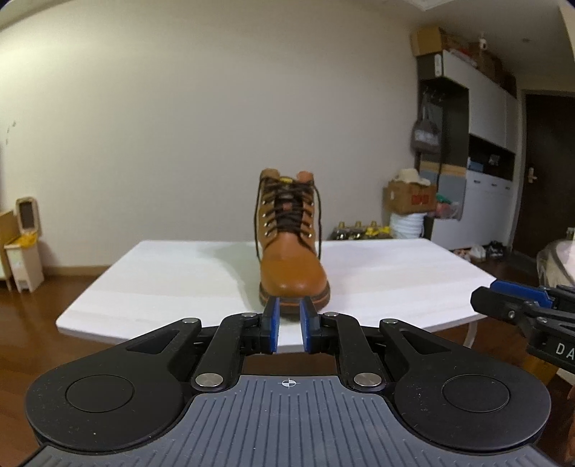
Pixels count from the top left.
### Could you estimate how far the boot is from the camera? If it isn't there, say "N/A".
~0.40 m.

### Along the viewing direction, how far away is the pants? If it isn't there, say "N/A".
N/A

